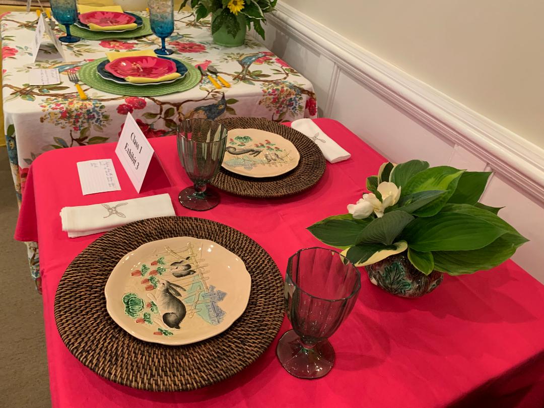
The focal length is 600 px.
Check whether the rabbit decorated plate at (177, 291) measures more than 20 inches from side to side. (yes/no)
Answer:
No.
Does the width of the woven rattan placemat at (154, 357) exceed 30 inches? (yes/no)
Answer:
No.
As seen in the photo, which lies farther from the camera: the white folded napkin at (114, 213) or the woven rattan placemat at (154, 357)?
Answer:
The white folded napkin.
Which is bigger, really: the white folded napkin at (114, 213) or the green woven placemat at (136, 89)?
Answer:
The green woven placemat.
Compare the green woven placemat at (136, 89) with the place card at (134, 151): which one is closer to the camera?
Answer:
The place card.
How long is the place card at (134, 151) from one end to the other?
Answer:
6 inches.
